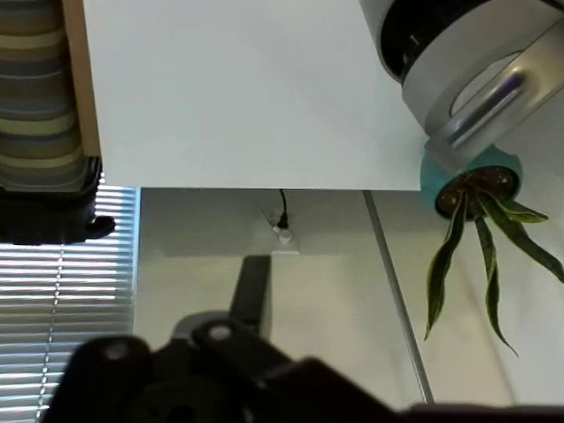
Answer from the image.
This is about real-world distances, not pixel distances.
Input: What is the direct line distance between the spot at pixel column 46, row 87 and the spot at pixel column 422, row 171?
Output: around 54.9 centimeters
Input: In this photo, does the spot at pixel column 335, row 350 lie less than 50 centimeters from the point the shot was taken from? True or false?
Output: false
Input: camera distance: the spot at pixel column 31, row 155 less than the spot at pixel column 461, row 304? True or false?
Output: true
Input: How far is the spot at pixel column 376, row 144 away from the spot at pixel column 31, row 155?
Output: around 52.4 centimeters
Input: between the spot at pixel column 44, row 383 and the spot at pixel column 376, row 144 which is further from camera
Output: the spot at pixel column 44, row 383
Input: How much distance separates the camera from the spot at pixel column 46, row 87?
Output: around 81.4 centimeters
